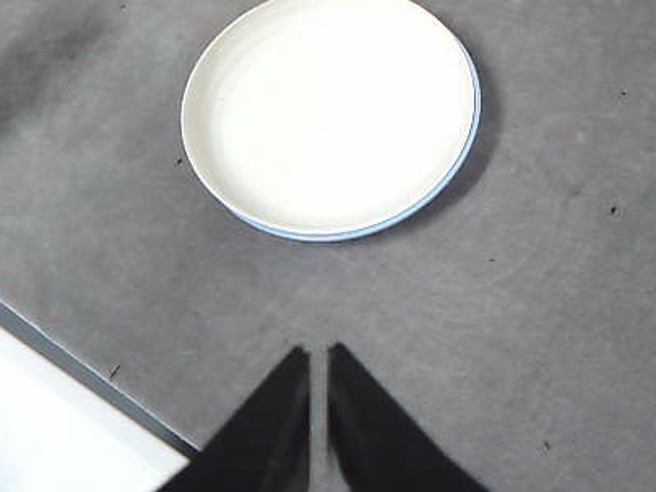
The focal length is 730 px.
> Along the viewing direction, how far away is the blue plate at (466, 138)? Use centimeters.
46.7 centimeters.
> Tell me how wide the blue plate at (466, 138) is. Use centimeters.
19.7 centimeters.
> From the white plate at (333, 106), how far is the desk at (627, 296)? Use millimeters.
228 millimeters.
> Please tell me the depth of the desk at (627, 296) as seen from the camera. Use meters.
0.419 meters.
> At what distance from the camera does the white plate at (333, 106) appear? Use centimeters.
51.9 centimeters.
